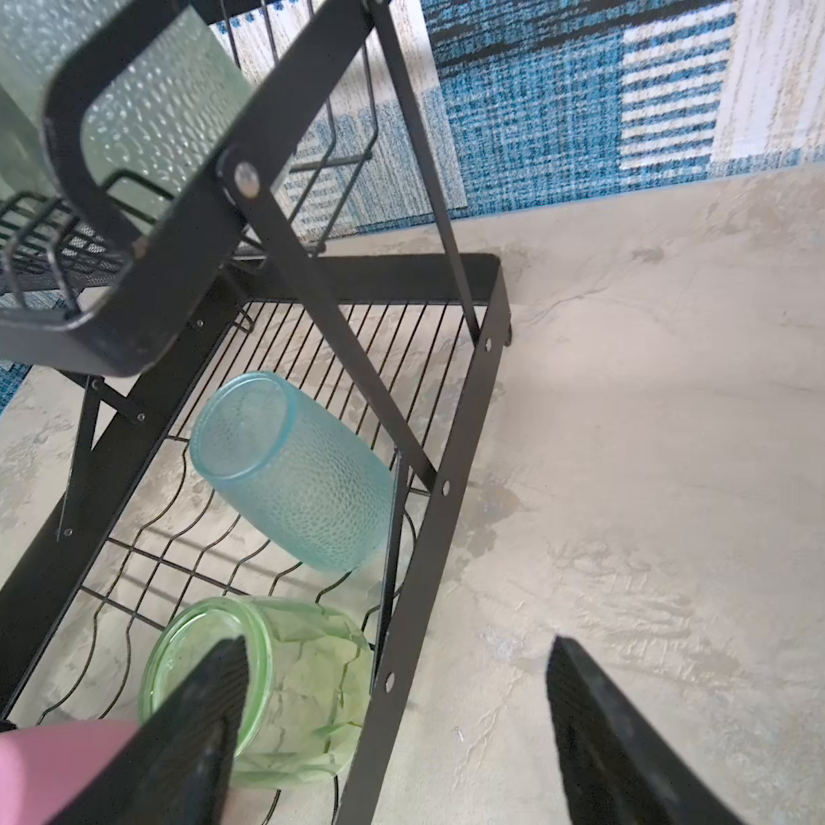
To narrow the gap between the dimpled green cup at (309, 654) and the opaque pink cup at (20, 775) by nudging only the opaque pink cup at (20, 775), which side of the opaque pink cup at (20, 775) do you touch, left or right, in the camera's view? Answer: left
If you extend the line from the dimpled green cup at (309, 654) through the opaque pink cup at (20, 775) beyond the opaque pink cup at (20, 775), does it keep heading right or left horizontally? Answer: left
